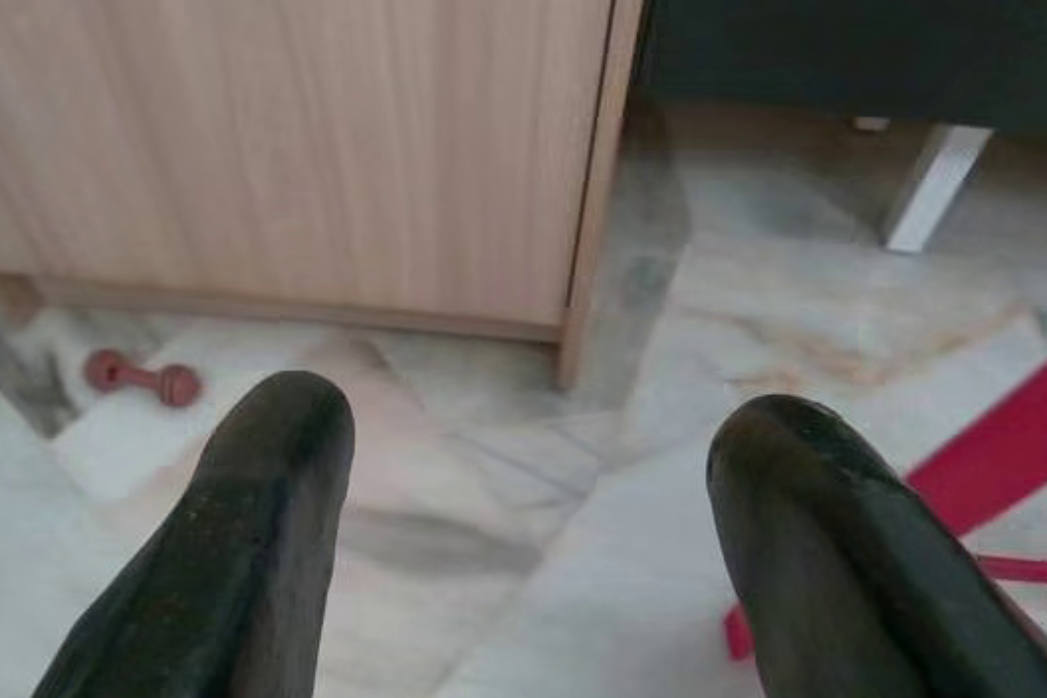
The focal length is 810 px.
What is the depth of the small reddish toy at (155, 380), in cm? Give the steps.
Real size: about 11.8 cm
Edge pixels: (86, 366), (199, 390)
Size in the image = sqrt((199 - 86)^2 + (390 - 366)^2) = 116 px
Depth = focal length * real size / size in the image = 810 * 11.8 / 116 = 82.4 cm
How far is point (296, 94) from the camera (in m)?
0.58
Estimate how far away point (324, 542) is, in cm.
9.6
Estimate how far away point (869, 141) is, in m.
1.09
